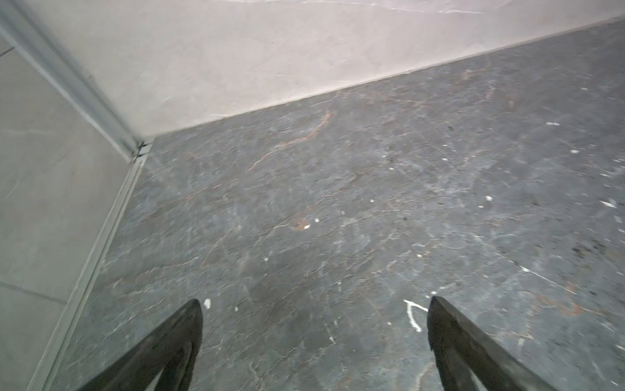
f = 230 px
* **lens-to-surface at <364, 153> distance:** 34 centimeters
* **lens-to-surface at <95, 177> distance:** 39 centimeters
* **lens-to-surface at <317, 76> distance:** 44 centimeters
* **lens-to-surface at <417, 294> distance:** 22 centimeters
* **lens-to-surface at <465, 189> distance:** 28 centimeters
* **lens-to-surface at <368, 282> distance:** 23 centimeters
